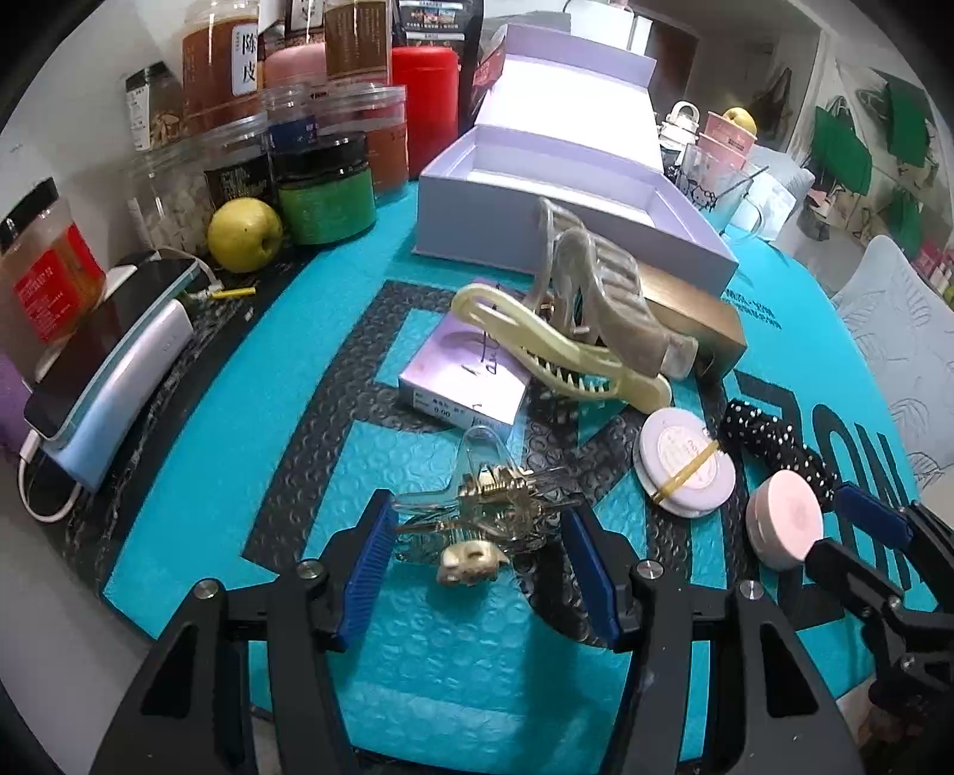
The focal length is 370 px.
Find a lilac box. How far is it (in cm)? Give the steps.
Pixel: (462, 378)
Edge pixels: (417, 351), (518, 409)
Apparent size = √((518 - 417)² + (409 - 351)²) = 116 px
True size ≈ 5.0 cm
Distance = focal length × true size / apparent size = 370 × 5.0 / 116 = 15.9 cm
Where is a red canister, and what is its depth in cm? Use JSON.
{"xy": [439, 119], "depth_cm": 28.5}
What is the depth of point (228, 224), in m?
0.178
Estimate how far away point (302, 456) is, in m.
0.135
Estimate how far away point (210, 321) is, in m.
0.184
